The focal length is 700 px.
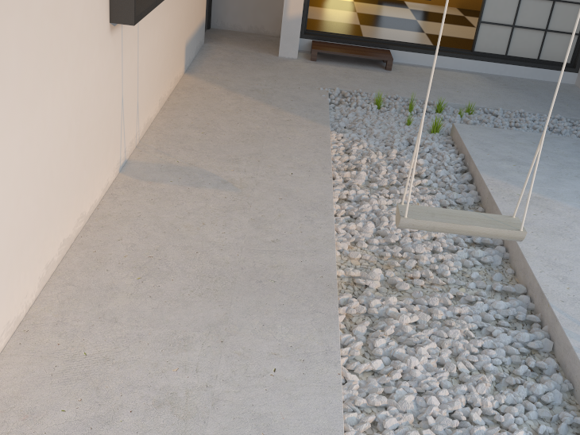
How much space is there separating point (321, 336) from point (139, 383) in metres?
0.66

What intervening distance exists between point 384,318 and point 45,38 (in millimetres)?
1558

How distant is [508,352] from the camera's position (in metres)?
2.56

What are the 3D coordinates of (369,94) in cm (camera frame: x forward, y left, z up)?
(536, -60, 93)

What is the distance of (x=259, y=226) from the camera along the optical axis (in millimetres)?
3175

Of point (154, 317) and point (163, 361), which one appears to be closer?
point (163, 361)

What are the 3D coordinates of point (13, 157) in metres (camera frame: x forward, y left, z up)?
(2.15, 0.84, 0.18)

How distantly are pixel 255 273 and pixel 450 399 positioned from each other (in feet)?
3.06

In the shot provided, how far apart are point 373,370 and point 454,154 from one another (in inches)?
87.9

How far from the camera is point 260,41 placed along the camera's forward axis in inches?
257

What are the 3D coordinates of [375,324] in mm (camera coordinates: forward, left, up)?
(2660, -327, -409)

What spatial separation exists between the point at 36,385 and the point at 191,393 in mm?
457

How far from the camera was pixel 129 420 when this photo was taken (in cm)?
199

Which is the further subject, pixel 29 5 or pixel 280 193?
pixel 280 193

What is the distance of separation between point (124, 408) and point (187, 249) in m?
0.98

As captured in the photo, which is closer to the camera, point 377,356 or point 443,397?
point 443,397

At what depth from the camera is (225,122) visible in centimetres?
440

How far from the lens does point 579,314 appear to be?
267 centimetres

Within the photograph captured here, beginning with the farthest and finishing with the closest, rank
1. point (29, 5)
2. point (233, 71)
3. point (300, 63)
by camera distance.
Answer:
point (300, 63), point (233, 71), point (29, 5)

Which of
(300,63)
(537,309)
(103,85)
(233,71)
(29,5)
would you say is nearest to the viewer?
(29,5)

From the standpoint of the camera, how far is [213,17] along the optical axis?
22.2 ft

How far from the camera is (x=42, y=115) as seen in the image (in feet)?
7.77

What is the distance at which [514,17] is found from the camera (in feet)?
20.8
